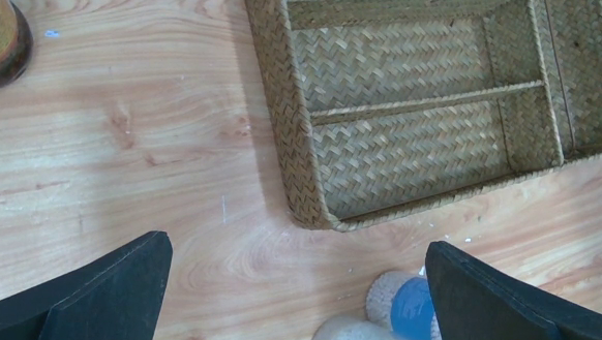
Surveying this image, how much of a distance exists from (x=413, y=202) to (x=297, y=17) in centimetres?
19.2

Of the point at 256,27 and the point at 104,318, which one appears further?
the point at 256,27

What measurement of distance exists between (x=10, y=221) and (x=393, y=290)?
28.5 centimetres

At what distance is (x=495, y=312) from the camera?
0.094 metres

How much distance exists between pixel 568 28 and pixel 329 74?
28.9 centimetres

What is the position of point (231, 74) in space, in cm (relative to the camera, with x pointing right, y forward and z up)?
(-5.6, 36.1, 7.6)

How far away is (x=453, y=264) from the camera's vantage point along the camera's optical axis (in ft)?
0.393

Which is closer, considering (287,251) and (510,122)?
(287,251)

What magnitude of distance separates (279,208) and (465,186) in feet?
0.640

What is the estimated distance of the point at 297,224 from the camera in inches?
14.59

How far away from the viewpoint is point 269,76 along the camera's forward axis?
0.350 m

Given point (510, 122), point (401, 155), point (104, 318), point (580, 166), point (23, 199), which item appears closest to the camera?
point (104, 318)

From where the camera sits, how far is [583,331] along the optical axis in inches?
2.81

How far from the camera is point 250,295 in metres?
0.351

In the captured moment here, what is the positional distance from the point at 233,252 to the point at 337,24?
0.713 feet

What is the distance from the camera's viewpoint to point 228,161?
354mm

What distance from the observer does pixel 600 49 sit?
1.504ft

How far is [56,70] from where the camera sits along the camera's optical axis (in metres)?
0.313

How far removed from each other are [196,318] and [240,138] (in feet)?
0.470

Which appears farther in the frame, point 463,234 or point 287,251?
point 463,234

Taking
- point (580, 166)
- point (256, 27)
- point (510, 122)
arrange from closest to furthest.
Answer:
point (256, 27), point (510, 122), point (580, 166)

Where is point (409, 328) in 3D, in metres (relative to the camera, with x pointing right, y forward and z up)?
(0.080, 0.325, -0.117)

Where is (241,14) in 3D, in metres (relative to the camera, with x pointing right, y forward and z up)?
(-0.049, 0.369, 0.127)
